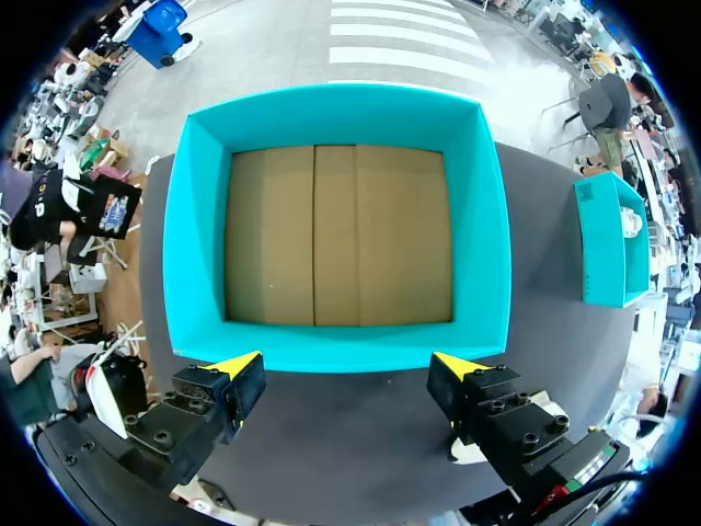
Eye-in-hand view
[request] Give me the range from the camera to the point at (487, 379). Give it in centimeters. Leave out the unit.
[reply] 6.7
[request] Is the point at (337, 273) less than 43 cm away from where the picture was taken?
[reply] Yes.
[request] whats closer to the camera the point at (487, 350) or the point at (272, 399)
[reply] point at (487, 350)
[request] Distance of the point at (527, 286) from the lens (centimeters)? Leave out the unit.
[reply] 34.1
